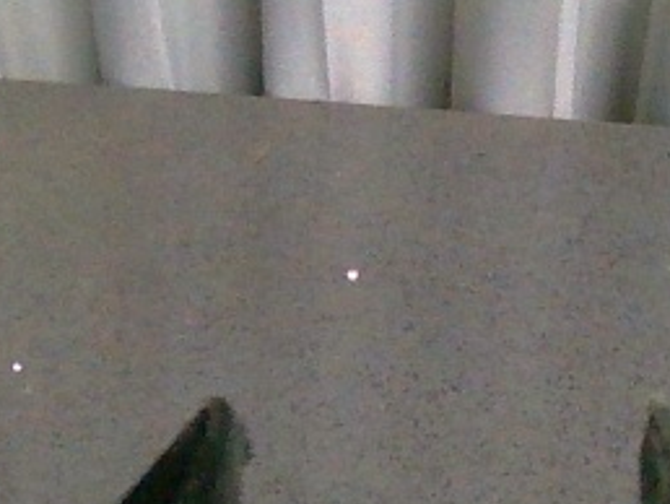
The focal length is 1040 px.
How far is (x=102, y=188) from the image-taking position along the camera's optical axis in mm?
626

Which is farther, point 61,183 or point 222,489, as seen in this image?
point 61,183

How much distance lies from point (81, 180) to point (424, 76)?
0.236 metres

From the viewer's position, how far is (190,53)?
2.281 feet

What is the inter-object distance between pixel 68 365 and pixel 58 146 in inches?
9.20

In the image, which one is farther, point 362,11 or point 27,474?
point 362,11

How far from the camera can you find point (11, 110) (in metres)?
0.721

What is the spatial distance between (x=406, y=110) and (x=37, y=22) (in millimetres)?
257

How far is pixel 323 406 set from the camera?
0.458 metres

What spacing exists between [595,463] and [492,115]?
0.328m

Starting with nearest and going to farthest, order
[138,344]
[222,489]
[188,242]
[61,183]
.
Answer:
[222,489] < [138,344] < [188,242] < [61,183]

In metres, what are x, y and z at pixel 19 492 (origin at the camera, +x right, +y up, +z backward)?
(-0.127, -0.096, -0.420)

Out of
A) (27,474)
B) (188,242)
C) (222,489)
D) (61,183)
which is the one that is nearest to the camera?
(222,489)

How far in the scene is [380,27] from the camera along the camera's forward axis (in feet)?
2.173

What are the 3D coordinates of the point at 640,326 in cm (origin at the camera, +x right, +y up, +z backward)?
(14.7, -3.5, -50.2)

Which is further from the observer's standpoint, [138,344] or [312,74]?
[312,74]

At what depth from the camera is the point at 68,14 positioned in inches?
27.28

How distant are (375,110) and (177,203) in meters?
0.173

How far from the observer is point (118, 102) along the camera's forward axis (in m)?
0.729

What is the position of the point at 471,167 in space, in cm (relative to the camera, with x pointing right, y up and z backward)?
(8.5, 5.3, -64.6)

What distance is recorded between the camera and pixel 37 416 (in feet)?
1.495

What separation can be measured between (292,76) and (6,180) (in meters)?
0.192

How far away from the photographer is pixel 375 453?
43.3cm
